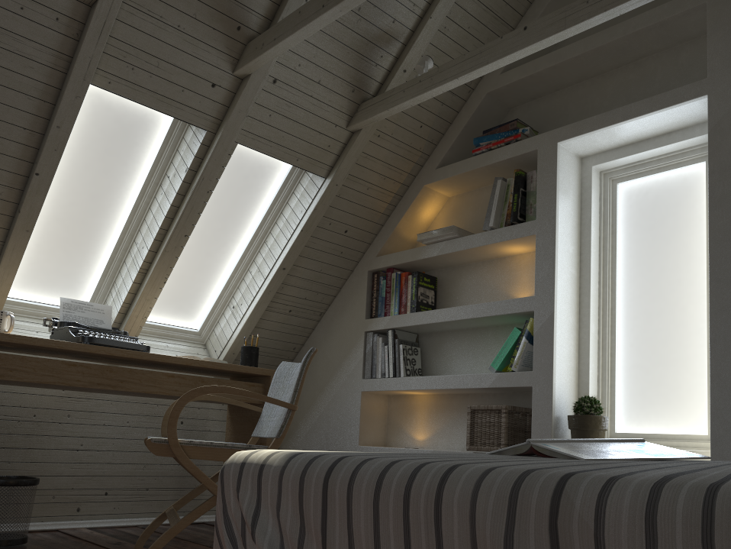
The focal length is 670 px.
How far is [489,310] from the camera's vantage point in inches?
118

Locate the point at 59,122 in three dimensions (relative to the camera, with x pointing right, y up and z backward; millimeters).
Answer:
(-1105, 543, -2520)

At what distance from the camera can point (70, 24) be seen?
94.3 inches

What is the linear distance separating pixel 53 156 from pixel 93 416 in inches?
50.4

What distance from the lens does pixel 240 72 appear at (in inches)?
108

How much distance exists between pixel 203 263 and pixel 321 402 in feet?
3.25

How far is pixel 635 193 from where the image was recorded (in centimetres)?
303

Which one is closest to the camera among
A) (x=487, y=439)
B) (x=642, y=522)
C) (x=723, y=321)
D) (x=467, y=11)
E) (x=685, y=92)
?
(x=642, y=522)

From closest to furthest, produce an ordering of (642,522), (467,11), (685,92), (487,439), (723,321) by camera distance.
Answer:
(642,522) < (723,321) < (685,92) < (487,439) < (467,11)

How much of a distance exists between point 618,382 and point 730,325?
686 millimetres

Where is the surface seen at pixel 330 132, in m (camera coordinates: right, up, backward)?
(-0.16, 0.63, -3.13)

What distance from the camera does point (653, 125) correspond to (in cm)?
276

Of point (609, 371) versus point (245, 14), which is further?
point (609, 371)

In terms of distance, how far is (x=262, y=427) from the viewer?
257 cm

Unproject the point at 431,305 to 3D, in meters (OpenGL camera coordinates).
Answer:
(0.34, -0.16, -3.46)

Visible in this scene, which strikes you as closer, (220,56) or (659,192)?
(220,56)

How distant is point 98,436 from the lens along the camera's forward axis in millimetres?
3185

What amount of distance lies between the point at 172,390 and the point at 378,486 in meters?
2.39

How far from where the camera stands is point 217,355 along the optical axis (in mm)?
3679

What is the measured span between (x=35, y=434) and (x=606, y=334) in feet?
8.50

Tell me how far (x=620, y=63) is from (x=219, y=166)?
5.80 feet

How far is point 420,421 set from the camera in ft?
11.2

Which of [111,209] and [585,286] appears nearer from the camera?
[585,286]
